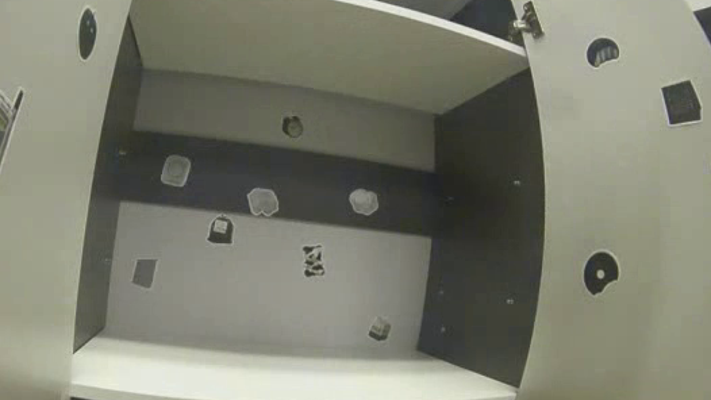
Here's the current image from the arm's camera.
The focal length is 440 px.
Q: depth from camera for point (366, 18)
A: 46.9cm.
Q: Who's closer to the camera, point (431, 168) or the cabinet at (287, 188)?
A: The cabinet at (287, 188).
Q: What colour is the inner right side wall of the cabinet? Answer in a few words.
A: Dark grey or black
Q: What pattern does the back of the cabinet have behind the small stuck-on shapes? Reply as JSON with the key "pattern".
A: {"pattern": "a wide dark horizontal band between lighter areas"}
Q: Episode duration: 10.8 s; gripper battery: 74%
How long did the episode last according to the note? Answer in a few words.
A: 10.8 s
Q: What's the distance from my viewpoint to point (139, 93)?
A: 56.5cm.
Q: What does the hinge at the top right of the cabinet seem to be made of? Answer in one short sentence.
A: The hinge seems to be made of metal.
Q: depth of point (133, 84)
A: 50.9cm.
